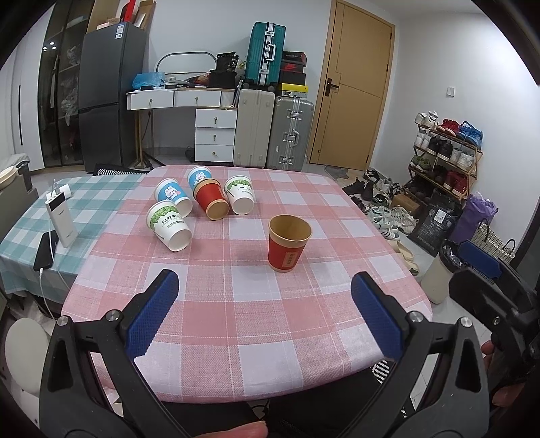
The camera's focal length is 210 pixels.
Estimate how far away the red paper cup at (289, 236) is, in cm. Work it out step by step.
True size ≈ 10.0 cm
Edge pixels: (289, 270), (290, 215)
Apparent size = √((290 − 289)² + (270 − 215)²) = 55 px
Distance = focal length × true size ÷ apparent size = 210 × 10.0 ÷ 55 = 38.2 cm
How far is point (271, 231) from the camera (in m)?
0.326
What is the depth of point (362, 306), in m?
0.095
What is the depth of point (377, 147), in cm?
257.6
